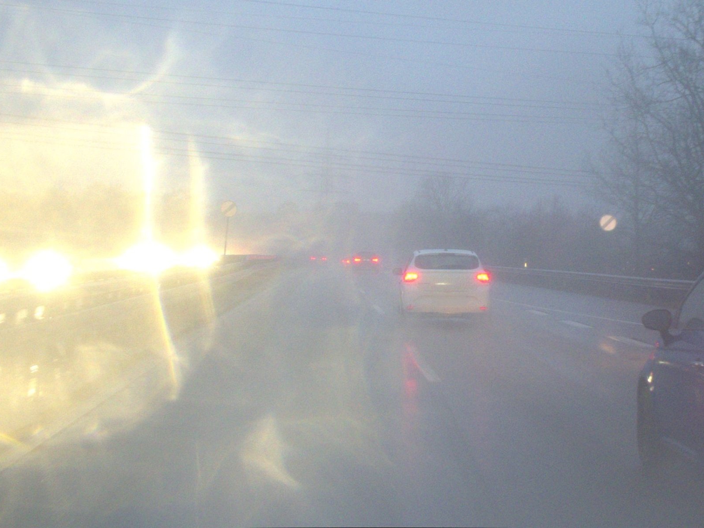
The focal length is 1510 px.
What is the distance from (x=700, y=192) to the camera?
5342 centimetres

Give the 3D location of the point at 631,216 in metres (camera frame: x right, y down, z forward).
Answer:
(10.02, -1.68, 53.93)

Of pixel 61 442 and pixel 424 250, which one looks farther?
pixel 424 250

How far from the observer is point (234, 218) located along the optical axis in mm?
53466

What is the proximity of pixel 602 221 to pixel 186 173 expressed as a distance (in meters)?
15.0

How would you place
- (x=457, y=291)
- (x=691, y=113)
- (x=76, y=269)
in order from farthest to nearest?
(x=691, y=113), (x=76, y=269), (x=457, y=291)

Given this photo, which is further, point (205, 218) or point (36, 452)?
point (205, 218)

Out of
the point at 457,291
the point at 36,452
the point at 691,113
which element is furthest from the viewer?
the point at 691,113

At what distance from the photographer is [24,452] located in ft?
35.9

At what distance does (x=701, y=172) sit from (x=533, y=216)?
6.12 meters

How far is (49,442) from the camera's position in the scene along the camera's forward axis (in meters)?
11.6

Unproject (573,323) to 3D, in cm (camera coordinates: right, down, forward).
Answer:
(798, 213, 5423)

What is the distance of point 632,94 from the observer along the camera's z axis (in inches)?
2110

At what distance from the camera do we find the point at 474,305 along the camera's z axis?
27.2 meters

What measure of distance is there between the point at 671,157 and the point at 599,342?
706cm

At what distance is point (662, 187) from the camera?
53636 mm

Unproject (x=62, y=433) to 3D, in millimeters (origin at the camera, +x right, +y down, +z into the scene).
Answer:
(-2334, 1359, 12202)

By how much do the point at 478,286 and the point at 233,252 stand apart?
88.8 feet

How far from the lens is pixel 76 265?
129 feet

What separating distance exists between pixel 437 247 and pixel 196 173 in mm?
27121

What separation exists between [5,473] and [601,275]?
149 ft

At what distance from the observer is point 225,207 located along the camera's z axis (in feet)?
175

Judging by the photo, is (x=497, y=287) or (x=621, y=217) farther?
(x=621, y=217)
